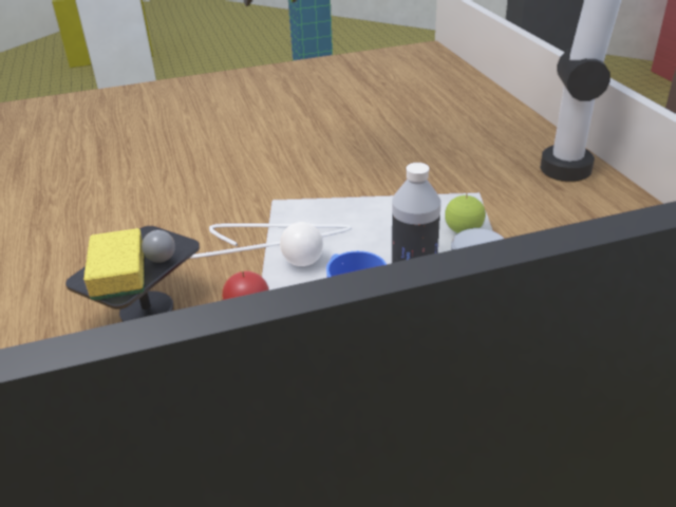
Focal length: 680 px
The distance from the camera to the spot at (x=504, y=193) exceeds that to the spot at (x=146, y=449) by 0.897 m.
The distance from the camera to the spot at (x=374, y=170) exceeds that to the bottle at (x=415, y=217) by 0.349 m.
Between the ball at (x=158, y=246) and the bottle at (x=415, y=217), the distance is 0.346 m.
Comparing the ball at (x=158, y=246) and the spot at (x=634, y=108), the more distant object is the spot at (x=634, y=108).
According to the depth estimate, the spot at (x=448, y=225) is 1.085 m from the camera.
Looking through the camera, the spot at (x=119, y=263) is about 0.855 m away.
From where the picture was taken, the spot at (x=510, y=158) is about 1.301 m away.
